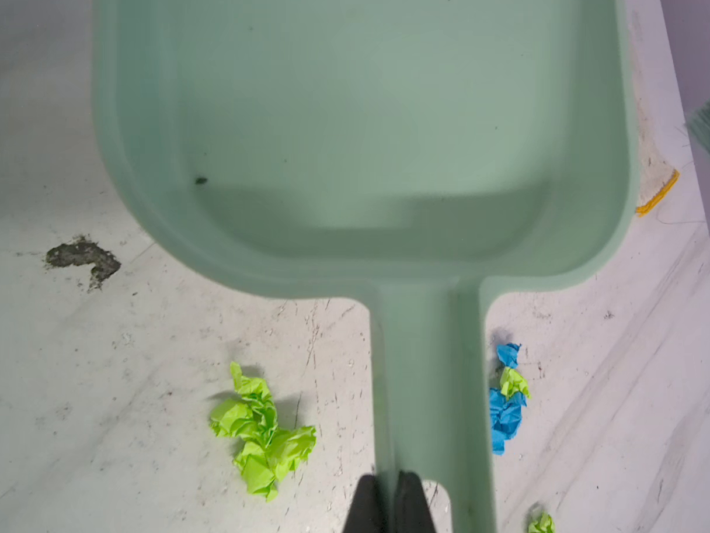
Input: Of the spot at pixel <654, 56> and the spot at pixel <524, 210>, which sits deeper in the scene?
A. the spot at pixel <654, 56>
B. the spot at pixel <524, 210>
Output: A. the spot at pixel <654, 56>
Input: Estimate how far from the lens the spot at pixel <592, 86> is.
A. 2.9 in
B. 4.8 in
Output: B. 4.8 in
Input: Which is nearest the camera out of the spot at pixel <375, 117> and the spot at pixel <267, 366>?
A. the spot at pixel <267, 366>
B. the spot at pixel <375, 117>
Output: B. the spot at pixel <375, 117>
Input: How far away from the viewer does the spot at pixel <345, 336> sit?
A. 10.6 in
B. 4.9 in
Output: A. 10.6 in
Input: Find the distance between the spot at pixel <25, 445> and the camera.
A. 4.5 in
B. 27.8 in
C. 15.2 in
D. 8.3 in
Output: D. 8.3 in
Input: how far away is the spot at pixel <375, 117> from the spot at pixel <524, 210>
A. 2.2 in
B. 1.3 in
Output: A. 2.2 in
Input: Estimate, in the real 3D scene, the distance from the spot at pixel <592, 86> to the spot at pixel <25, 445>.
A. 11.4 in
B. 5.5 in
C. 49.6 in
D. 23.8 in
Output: A. 11.4 in
